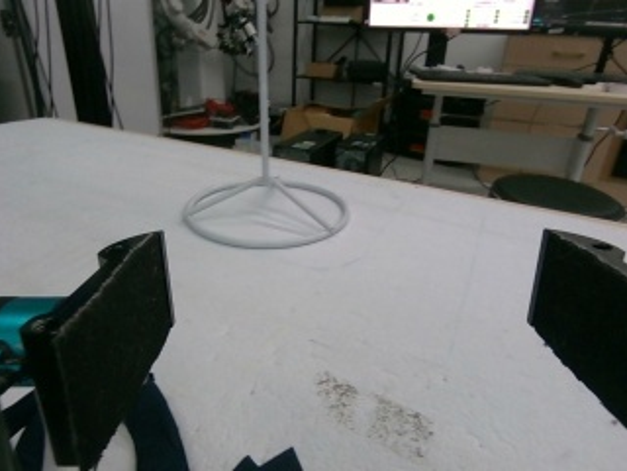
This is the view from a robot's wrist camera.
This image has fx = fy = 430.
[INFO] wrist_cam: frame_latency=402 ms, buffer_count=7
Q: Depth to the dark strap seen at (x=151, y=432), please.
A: The dark strap seen at (x=151, y=432) sits about 155 millimetres away.
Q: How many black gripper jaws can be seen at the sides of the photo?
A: There are two black gripper jaws, one on each side.
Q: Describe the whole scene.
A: A white work surface fills most of the view, with a thin stand on a round wire base near its far edge and dark speckled marks closer to the camera. Dark blue material lies at the bottom edge. Behind the surface is a cluttered room with shelves, boxes, a desk with a keyboard, a lit screen and a round dark stool.
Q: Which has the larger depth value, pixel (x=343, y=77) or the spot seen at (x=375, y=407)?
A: Pixel (x=343, y=77) is deeper.
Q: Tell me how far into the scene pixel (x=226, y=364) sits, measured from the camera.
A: 198 millimetres from the camera.
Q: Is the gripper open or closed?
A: The gripper is open, with a wide gap between its jaws.
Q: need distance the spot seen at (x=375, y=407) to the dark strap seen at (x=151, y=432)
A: That's roughly 89 millimetres.
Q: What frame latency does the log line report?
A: The log line reports a frame latency of 402 ms.
